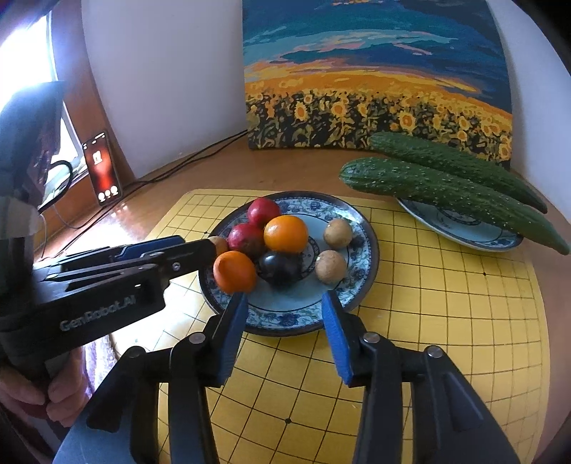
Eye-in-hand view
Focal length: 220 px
Would it be accurate to say the sunflower painting is farther from the camera than the dark plum?
=> Yes
If a divider is placed between the sunflower painting and the orange near (235, 271), on which side of it in the image does the orange near (235, 271) end up, right or left?
=> Left
If the only one of the sunflower painting and the dark plum left unmoved is the one nearest the lens, is the dark plum left unmoved?
=> Yes
If a robot sorting these two by position mixed up its rule and ordered them left-to-right instead of right-to-left, which comes first, the sunflower painting or the orange near (235, 271)?
=> The orange
If objects in the photo were listed from top to bottom, which of the sunflower painting or the orange near (235, 271) would come later?
=> The orange
